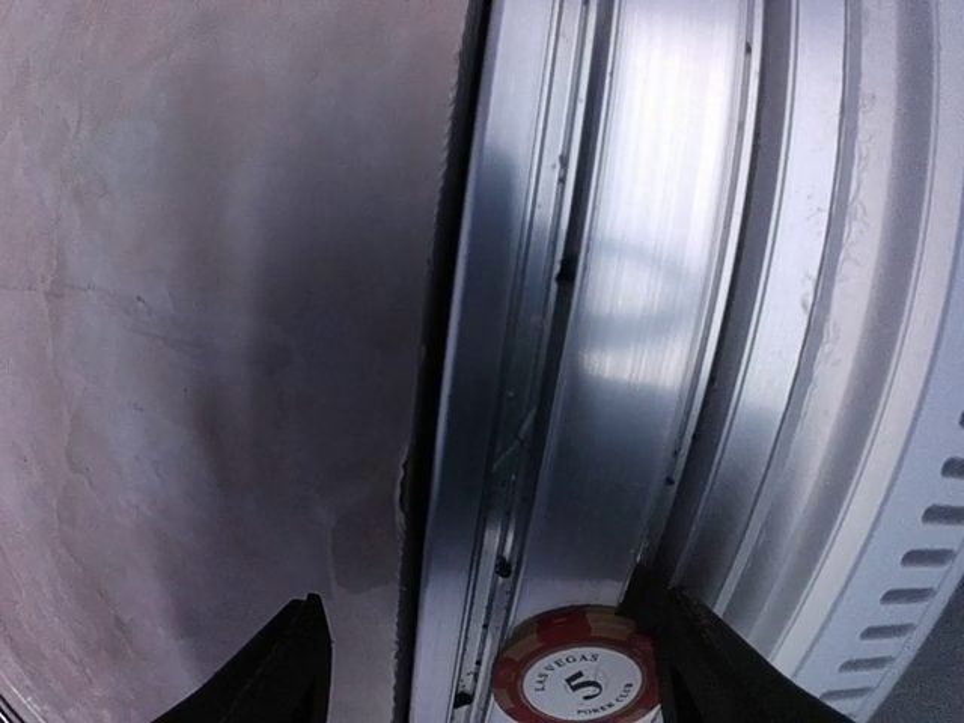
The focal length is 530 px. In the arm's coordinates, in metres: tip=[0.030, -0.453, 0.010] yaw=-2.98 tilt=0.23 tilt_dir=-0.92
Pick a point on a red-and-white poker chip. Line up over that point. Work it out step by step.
Red-and-white poker chip: at (577, 663)
Where the gripper would land: (492, 609)
Gap right in the picture ~ 0.018 m
Gap up in the picture ~ -0.010 m
Picture right, in the arm's axes = (cos(yaw), sin(yaw)) = (cos(-2.98), sin(-2.98)) = (-0.987, -0.161)
Picture up, in the arm's axes = (-sin(yaw), cos(yaw)) = (0.161, -0.987)
Move = gap right * picture right + gap up * picture up = 0.018 * (-0.987, -0.161) + (-0.010) * (0.161, -0.987) = (-0.019, 0.007) m
New position = tip + move = (0.030, -0.453) + (-0.019, 0.007) = (0.011, -0.446) m
Length of the move = sqrt((-0.019)**2 + 0.007**2) = 0.02025 m
Lined up to begin with (within 0.02 m)? 0.02025 >= 0.02, so no
